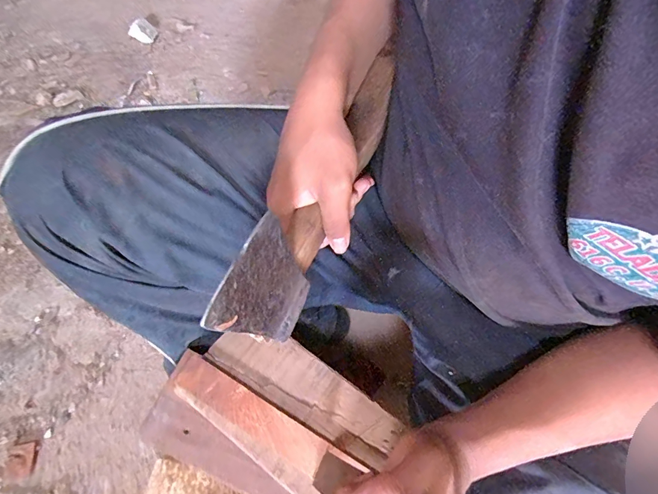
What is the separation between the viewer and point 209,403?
0.386 metres

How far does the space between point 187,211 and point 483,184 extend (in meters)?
0.216

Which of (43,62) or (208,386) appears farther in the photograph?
(43,62)

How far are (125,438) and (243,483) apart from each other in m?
0.282

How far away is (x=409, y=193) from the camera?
314 millimetres

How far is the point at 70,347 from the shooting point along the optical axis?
0.629m

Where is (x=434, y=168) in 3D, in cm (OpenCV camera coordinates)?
(8.0, -6.0, 28.1)

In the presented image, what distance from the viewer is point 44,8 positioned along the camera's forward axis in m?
1.001

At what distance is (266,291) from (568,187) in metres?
0.192

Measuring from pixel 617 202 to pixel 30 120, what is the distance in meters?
1.104

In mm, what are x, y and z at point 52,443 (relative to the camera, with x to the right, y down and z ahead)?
(-420, 297, 564)

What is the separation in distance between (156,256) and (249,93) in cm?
74.0

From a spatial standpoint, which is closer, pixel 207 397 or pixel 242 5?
pixel 207 397

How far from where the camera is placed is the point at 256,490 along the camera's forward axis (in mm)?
406

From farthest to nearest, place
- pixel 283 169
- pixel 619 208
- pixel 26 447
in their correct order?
pixel 26 447 > pixel 283 169 > pixel 619 208

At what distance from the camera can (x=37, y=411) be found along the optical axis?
0.580m

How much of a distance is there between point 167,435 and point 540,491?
37.8cm

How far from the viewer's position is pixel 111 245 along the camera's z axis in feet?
0.890

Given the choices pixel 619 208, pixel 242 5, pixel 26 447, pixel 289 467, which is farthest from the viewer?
pixel 242 5

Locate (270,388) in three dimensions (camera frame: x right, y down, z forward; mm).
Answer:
(-63, 153, 400)

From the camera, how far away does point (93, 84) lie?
912mm

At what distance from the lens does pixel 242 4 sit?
1063mm

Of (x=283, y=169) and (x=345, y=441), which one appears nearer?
(x=283, y=169)
